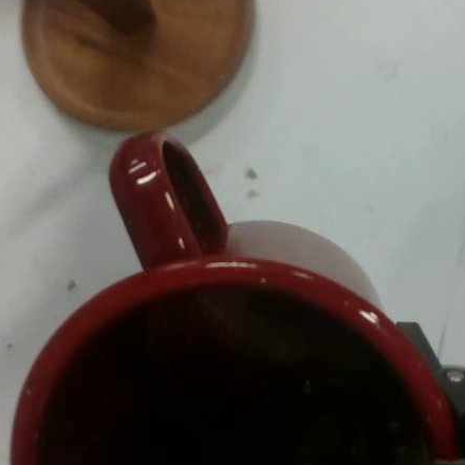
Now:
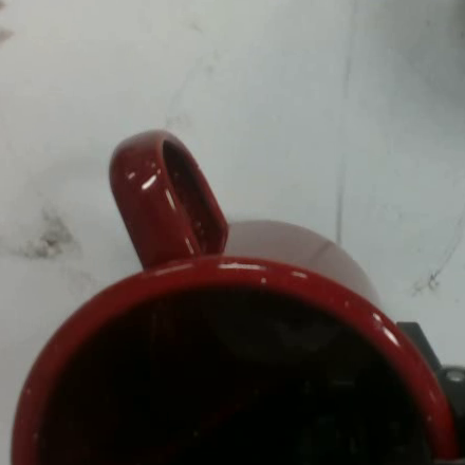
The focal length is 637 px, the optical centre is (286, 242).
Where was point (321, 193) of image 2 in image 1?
[433, 324]
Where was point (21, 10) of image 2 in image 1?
[271, 181]
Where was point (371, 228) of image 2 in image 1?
[462, 353]
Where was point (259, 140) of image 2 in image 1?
[398, 282]
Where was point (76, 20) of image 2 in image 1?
[301, 193]
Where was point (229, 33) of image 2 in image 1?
[392, 215]
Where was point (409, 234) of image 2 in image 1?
out of view
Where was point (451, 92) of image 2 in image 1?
out of view
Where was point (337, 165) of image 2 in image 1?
[446, 308]
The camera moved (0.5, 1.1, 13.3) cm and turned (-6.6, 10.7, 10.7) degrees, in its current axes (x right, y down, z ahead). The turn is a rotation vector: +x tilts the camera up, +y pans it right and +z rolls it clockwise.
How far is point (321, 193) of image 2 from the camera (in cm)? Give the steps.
In image 1: (433, 324)
Lens distortion: small
Corrected for the turn = (433, 324) rotated by (6.6, -10.7, -10.7) degrees = (317, 232)
Parallax in y = 232 - 193 = 39 px
Pixels from centre = 232 - 242 = -10 px
Depth = (focal length * move down - pixels from centre * move ahead) / parallax = (637 * 1.1 - (-10) * 13.3) / 39 = (700.7 - (-133)) / 39 = 833.7 / 39 = 21.4 cm
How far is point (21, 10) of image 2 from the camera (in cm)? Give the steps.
In image 1: (271, 181)
Lens distortion: small
Corrected for the turn = (271, 181) rotated by (6.6, -10.7, -10.7) degrees = (131, 119)
Parallax in x = 131 - 21 = 110 px
Pixels from centre = 131 - 286 = -155 px
Depth = (focal length * move right - pixels from centre * move ahead) / parallax = (637 * 0.5 - (-155) * 13.3) / 110 = (318.5 - (-2061.5)) / 110 = 2380 / 110 = 21.6 cm
